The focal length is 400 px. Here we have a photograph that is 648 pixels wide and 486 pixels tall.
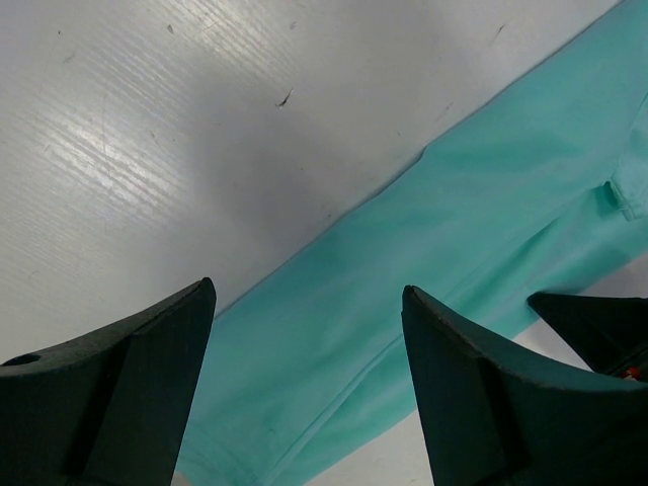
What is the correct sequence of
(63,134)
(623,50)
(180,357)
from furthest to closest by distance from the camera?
(623,50), (63,134), (180,357)

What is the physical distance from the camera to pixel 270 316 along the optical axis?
0.282m

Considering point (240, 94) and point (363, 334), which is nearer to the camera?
point (240, 94)

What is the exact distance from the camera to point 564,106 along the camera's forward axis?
0.921ft

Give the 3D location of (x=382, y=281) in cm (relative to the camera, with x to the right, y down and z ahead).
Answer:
(4.5, 2.7, 29.6)

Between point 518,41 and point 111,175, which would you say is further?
point 518,41

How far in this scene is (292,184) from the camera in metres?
0.254

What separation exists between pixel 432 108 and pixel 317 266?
13.0 cm

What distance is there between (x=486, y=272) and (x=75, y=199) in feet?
0.961

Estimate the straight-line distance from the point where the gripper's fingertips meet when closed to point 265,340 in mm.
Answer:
154

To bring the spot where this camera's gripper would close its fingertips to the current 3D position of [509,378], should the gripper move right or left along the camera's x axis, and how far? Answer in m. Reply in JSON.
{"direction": "right", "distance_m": 0.038}

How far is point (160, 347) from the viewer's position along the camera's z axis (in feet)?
0.336

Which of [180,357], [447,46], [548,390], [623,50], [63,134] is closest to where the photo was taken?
[548,390]

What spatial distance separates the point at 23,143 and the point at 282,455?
0.960 feet

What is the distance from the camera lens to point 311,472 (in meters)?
0.358

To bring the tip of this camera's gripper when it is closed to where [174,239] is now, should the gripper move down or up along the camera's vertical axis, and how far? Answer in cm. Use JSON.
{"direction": "up", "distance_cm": 2.2}

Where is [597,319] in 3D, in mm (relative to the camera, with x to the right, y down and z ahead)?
(208, 56, 296)

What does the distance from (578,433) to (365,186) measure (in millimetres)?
225

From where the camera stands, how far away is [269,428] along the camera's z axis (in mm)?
317

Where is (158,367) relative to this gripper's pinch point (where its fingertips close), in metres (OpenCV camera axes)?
(-0.036, 0.014, -0.048)

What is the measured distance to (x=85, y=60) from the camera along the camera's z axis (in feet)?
0.662

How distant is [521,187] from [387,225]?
111 millimetres

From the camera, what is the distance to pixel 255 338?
28.7 cm

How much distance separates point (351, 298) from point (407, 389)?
0.106 m

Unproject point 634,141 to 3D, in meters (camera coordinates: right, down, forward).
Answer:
(0.243, -0.081, 0.306)

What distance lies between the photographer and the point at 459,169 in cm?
27.8
